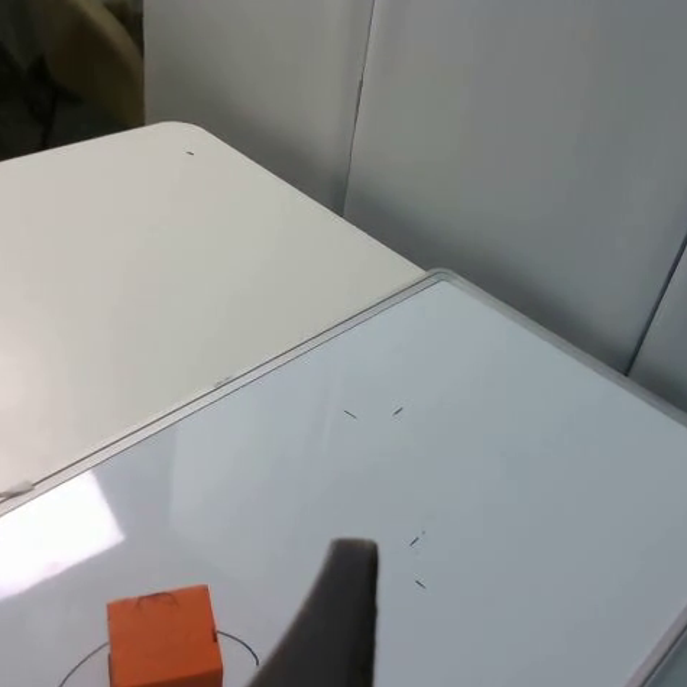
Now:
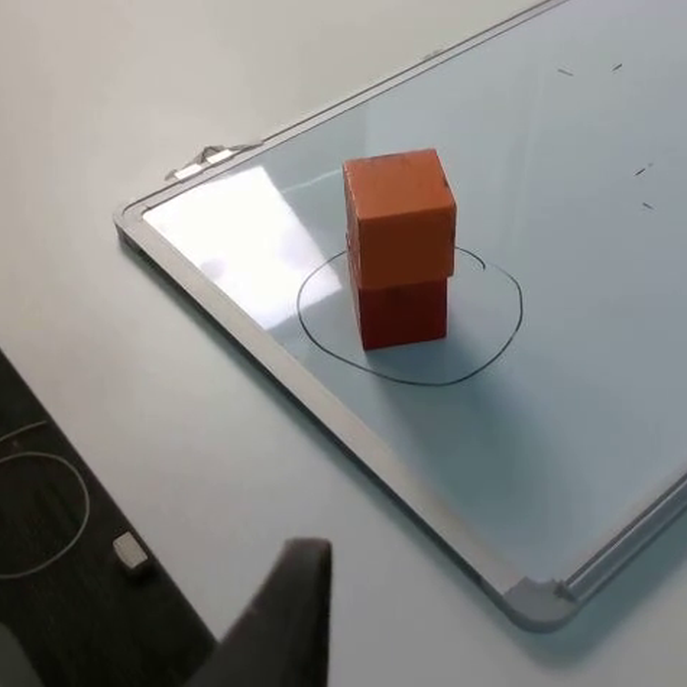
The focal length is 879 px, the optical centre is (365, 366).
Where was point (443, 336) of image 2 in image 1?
out of view
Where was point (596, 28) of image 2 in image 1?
[381, 362]
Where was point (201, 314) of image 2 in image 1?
out of view
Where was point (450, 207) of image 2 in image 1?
[217, 669]
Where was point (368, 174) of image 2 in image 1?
[132, 622]
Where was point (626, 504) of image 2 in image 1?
out of view
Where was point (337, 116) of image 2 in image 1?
[119, 454]
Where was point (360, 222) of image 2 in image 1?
[117, 685]
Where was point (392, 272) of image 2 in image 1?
out of view
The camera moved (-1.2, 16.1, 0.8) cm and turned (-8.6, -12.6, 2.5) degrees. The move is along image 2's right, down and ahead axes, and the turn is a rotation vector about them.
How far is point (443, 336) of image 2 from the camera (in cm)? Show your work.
In image 1: out of view, so can't triangulate
Depth ≈ 51.9 cm
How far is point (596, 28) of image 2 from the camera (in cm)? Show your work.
In image 1: (381, 362)
Lens distortion: small
Corrected for the turn = (381, 362) rotated by (8.6, 12.6, -2.5) degrees = (577, 221)
Shift in y = 221 - 28 = 193 px
Pixels from centre = 221 - 366 = -145 px
Depth = (focal length · move down - pixels from centre · move ahead) / shift = (879 · 16.1 - (-145) · 0.8) / 193 = (14151.9 - (-116)) / 193 = 14267.9 / 193 = 73.9 cm
